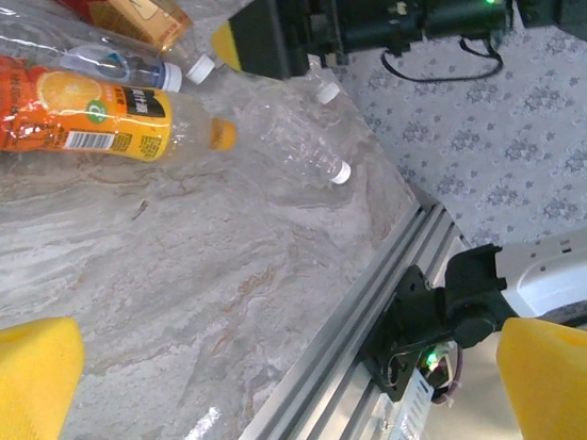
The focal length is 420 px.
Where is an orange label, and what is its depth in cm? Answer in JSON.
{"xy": [51, 110], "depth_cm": 28.0}
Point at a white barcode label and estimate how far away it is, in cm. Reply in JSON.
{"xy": [78, 139], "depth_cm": 30.2}
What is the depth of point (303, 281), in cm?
44.6
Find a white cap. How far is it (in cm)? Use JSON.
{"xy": [200, 69], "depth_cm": 42.5}
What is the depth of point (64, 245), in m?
0.301
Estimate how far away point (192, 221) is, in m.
0.387
